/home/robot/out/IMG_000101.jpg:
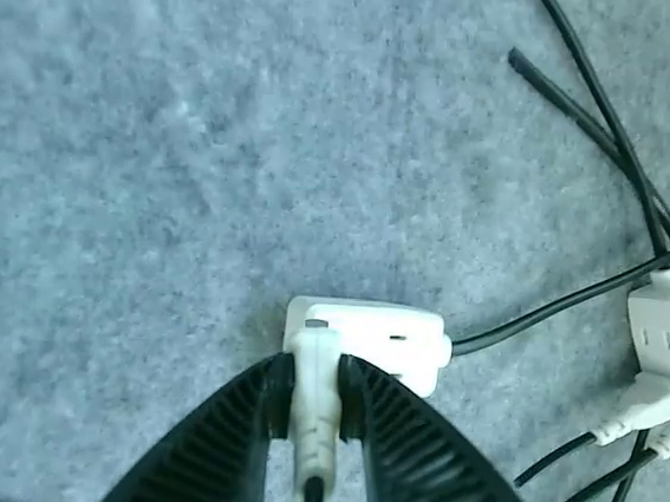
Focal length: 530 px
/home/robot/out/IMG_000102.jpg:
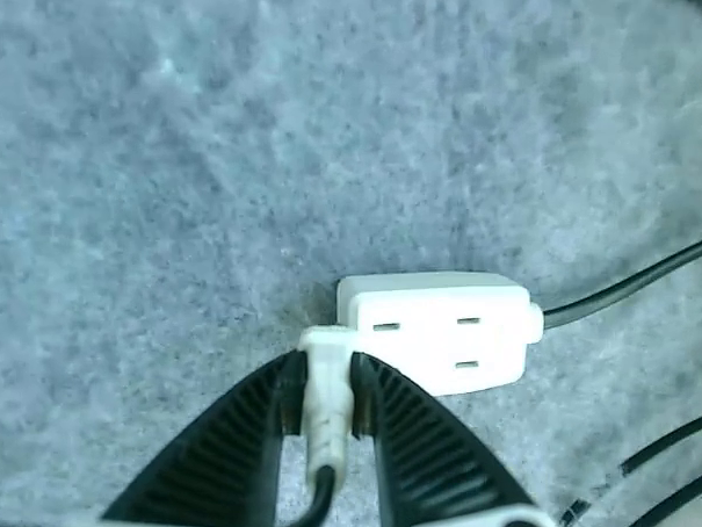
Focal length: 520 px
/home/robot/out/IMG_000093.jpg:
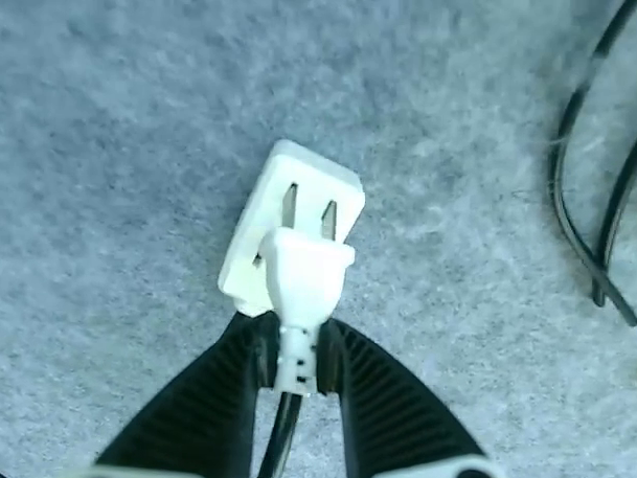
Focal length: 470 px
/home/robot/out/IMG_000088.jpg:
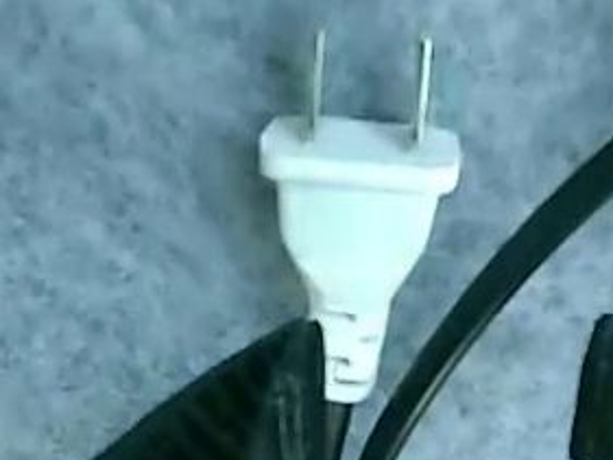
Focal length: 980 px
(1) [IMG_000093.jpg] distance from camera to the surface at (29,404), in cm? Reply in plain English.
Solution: 19.9 centimetres, roughly.
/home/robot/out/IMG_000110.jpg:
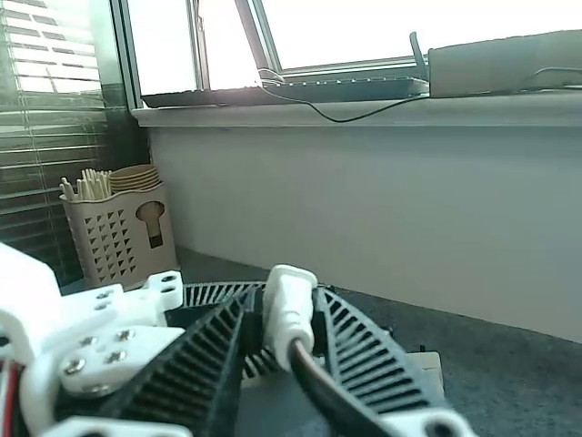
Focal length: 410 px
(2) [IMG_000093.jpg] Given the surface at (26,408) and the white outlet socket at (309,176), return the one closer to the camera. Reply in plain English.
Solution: Closer: the white outlet socket at (309,176)
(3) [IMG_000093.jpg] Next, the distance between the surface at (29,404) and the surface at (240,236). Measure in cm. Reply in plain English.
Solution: roughly 13.3 centimetres
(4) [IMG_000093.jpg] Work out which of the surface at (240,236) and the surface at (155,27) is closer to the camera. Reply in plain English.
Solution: It looks like the surface at (155,27) is nearer.
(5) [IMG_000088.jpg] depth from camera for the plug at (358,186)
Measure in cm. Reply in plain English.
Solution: It's about 12.2 centimetres away.
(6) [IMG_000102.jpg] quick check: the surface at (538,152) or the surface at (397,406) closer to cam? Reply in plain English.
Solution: The surface at (397,406), it seems.
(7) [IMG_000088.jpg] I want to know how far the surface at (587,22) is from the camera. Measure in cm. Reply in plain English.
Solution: The camera is 11.7 centimetres from the surface at (587,22).
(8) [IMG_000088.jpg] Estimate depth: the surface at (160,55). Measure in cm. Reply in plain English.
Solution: The surface at (160,55) sits about 12.4 centimetres away.
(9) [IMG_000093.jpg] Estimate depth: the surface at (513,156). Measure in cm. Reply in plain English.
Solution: Somewhere near 12.6 centimetres.
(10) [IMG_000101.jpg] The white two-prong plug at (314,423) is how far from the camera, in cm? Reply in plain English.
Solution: It's 11.2 centimetres away.
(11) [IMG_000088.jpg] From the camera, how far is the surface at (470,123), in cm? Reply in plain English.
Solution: Estimated at 12.5 centimetres.
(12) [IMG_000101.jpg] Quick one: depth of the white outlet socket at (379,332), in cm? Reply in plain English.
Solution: The depth is 16.4 centimetres.
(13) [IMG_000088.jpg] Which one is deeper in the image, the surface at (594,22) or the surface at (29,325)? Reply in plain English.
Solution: The surface at (29,325) is the farther one.
